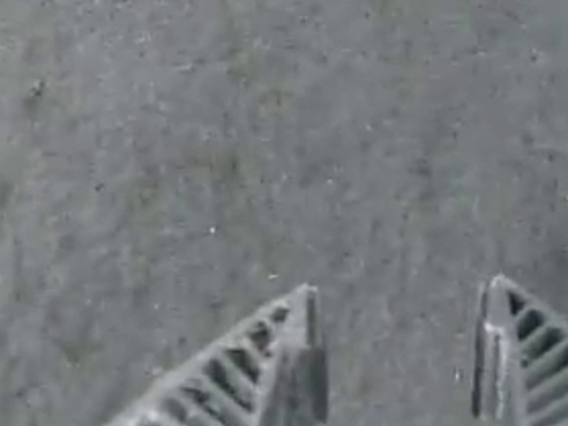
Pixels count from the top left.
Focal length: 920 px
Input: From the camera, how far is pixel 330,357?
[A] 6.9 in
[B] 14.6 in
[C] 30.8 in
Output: A
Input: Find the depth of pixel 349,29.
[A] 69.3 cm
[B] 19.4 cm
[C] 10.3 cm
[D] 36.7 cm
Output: B
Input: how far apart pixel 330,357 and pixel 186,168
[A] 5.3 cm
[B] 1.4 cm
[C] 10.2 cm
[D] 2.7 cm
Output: A
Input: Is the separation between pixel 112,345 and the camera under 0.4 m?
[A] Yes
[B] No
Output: A
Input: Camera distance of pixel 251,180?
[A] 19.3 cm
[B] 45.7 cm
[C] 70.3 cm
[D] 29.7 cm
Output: A
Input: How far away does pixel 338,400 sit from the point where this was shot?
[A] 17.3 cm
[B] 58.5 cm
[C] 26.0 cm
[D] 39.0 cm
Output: A
